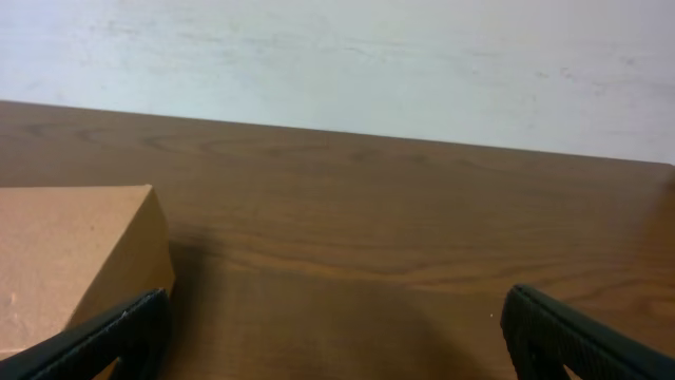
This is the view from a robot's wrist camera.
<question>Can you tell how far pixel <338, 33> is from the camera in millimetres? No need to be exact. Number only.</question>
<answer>525</answer>
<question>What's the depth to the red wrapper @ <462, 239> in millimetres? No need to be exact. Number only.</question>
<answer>no red wrapper in this image</answer>
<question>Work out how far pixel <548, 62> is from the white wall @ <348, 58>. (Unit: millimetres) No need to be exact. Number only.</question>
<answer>309</answer>
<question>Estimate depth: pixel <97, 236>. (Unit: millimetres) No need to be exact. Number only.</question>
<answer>201</answer>
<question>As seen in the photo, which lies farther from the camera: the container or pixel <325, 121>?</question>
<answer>pixel <325, 121></answer>
